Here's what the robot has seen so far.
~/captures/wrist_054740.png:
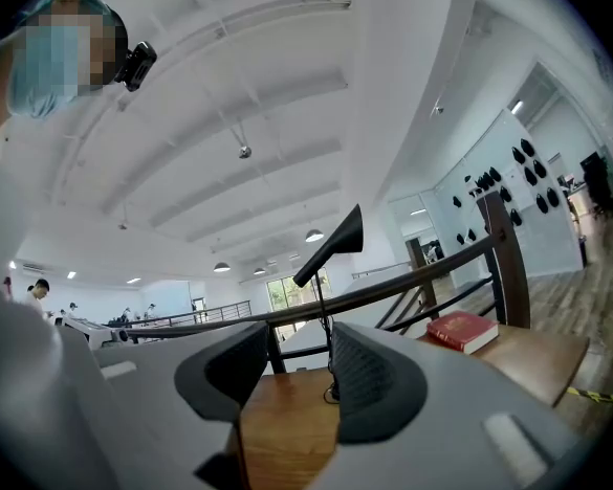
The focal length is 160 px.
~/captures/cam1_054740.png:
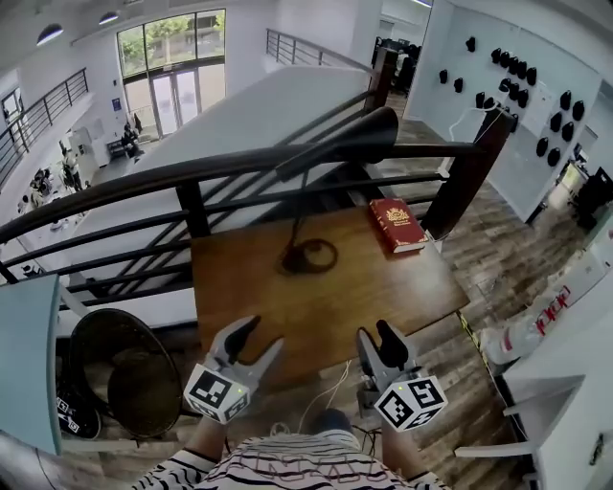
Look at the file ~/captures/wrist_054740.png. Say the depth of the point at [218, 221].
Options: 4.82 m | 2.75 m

4.82 m

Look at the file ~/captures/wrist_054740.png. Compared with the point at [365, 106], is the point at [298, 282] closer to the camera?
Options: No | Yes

Yes

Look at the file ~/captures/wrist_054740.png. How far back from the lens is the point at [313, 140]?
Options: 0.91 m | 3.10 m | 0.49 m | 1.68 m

3.10 m

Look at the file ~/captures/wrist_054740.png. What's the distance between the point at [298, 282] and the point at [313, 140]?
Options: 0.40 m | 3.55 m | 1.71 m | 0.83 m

3.55 m

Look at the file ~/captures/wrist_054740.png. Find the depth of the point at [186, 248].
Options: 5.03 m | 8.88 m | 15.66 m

5.03 m

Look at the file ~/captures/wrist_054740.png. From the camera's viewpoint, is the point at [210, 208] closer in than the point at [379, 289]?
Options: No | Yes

No

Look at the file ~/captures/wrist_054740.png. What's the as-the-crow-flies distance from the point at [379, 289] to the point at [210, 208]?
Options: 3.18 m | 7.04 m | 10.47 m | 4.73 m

4.73 m

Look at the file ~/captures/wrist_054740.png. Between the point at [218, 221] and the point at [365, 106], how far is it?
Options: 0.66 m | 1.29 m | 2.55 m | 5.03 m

5.03 m

